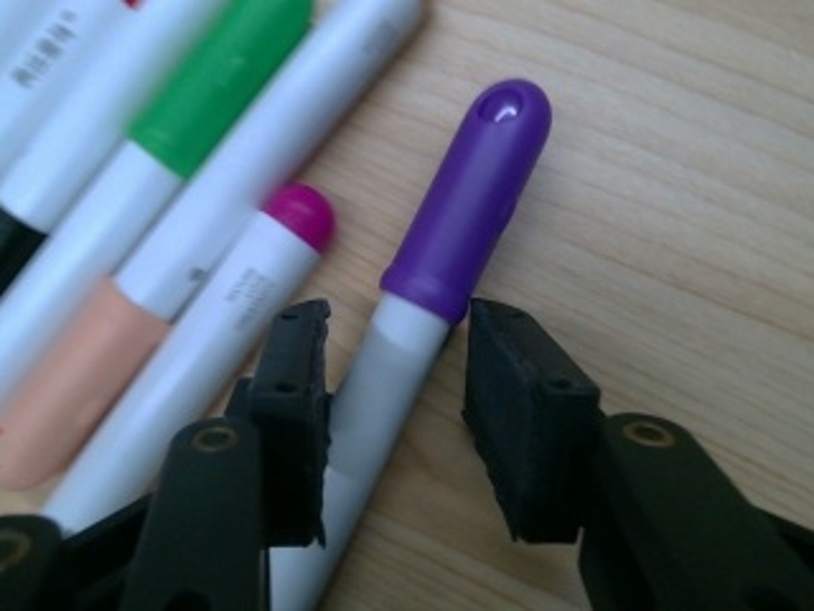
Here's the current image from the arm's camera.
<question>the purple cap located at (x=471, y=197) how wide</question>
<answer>The width across the purple cap located at (x=471, y=197) works out to 15 mm.</answer>
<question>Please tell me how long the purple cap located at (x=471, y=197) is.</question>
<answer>The longest side of the purple cap located at (x=471, y=197) is approximately 45 mm.</answer>
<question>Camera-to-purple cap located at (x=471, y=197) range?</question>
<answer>The estimated depth of the purple cap located at (x=471, y=197) from the camera is 101 mm.</answer>
